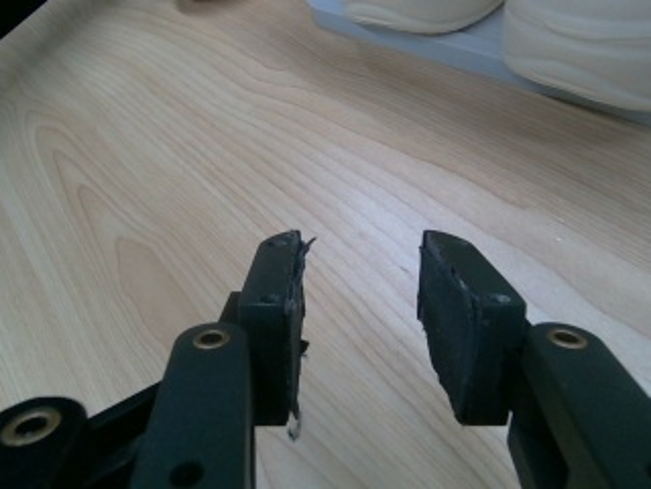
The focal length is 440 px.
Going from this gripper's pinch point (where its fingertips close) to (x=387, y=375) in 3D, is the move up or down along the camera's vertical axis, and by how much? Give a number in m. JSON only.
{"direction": "down", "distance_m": 0.039}

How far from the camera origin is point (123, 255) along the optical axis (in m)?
0.225

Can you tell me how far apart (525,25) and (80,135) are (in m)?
0.269

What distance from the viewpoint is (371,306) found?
168mm

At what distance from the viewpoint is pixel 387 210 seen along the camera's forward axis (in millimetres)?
186

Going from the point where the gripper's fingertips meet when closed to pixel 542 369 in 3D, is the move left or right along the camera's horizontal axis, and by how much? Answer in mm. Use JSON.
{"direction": "right", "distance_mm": 23}

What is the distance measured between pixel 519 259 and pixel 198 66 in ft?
0.751

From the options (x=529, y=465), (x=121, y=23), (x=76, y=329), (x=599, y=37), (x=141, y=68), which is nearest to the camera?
(x=529, y=465)

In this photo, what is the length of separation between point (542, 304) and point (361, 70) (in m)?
0.148

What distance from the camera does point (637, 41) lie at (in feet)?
0.421

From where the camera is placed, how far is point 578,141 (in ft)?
0.563

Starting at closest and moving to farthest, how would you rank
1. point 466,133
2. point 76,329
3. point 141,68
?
point 466,133
point 76,329
point 141,68

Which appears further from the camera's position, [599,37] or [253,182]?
[253,182]

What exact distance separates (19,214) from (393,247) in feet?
0.778

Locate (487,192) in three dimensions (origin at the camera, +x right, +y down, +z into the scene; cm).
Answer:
(6.4, -2.1, 17.4)

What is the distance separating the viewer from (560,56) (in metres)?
0.144

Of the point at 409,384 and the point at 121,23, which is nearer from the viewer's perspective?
the point at 409,384

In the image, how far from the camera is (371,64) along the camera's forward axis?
23.0cm

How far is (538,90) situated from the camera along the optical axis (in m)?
0.187

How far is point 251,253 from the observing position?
19.9cm

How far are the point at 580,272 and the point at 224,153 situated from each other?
0.174 m

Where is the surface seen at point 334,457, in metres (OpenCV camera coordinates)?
(0.003, 0.071, 0.148)

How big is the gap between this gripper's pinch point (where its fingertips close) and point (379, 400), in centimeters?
6.2

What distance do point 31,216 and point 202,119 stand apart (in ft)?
0.397

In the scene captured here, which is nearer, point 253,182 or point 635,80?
point 635,80

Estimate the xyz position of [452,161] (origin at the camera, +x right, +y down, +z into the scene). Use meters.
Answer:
(0.054, -0.035, 0.186)

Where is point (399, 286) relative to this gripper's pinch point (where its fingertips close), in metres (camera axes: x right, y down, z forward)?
(0.019, 0.009, 0.056)
